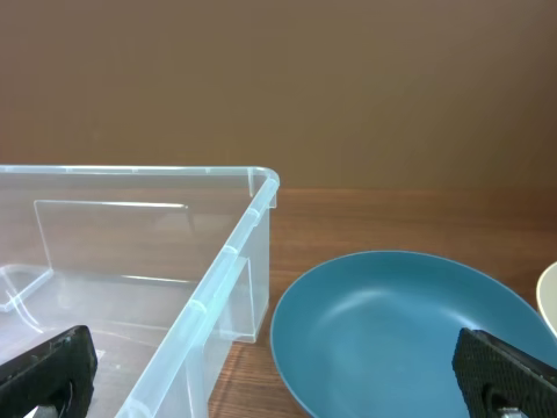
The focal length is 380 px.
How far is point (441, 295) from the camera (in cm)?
34.8
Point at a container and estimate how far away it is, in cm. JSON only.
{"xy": [121, 250], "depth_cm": 41.8}
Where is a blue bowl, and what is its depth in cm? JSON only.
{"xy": [374, 312], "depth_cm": 35.7}
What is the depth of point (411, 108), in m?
0.557
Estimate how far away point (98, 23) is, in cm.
56.2
